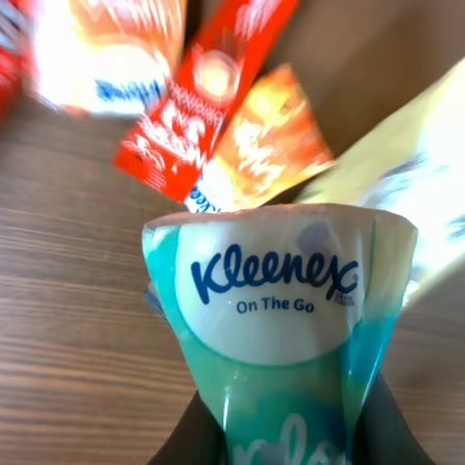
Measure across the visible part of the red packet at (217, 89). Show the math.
True size: about 3.0 cm
Opposite edges: (180, 67), (241, 103)
Apparent size = sqrt((241 - 180)^2 + (103 - 67)^2) = 71 px
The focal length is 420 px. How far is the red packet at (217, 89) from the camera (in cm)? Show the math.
Distance = focal length * true size / apparent size = 420 * 3.0 / 71 = 17.7 cm
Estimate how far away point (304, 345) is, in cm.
6.7
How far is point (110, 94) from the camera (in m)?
0.166
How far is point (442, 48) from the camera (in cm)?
24.3
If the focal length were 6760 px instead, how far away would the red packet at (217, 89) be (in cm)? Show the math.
Distance = focal length * true size / apparent size = 6760 * 3.0 / 71 = 285.6 cm
